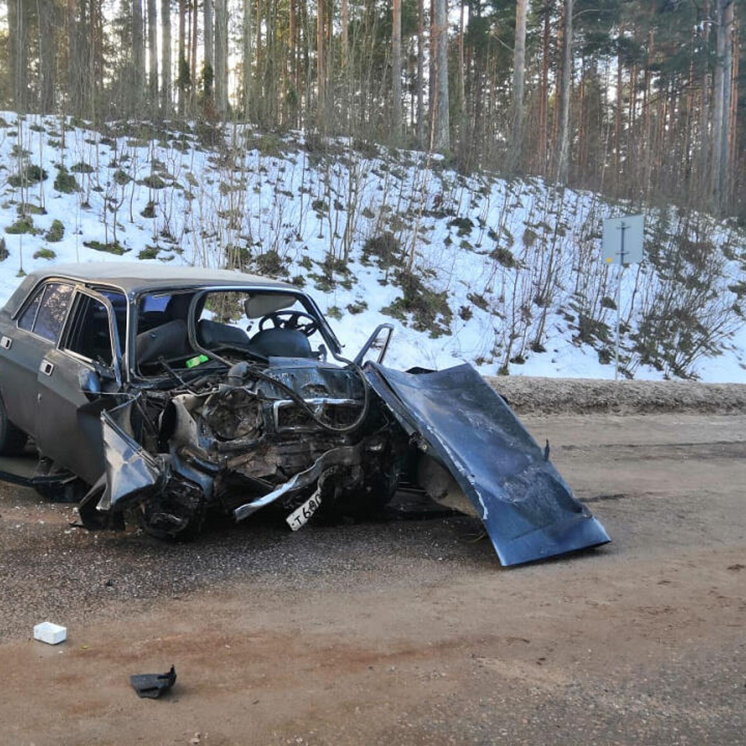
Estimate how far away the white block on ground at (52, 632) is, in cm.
334.2
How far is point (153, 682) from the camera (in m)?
2.94
